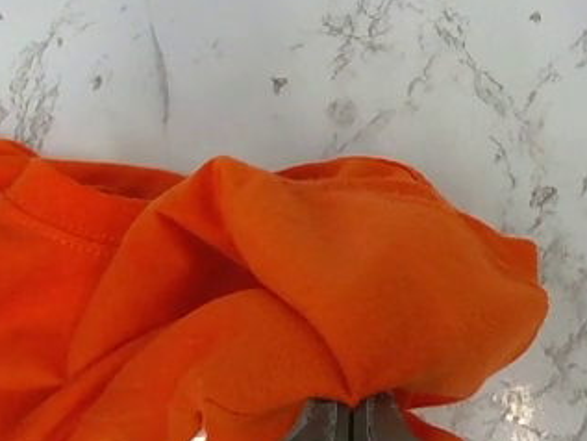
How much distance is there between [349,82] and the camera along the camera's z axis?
13.04 inches

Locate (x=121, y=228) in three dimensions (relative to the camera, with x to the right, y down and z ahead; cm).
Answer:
(-6.5, 0.4, 28.3)

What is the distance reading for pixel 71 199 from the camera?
283mm

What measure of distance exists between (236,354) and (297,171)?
6.73 inches

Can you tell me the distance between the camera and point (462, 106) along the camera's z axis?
12.65 inches

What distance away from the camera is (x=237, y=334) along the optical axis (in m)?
0.15

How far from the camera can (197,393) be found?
154 millimetres

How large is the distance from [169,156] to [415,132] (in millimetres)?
111

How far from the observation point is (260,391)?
0.472ft

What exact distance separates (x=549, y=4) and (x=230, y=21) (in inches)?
5.69

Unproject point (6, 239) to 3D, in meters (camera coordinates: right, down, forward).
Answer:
(-0.107, 0.008, 0.281)

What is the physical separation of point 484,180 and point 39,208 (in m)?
0.18

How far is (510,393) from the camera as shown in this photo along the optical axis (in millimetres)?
293

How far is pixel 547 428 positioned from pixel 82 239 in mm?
202

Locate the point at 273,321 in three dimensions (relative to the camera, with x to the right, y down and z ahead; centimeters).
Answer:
(-0.4, 2.1, 14.7)

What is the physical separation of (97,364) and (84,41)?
165mm

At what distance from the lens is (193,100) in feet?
1.12

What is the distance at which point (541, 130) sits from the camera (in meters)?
0.31
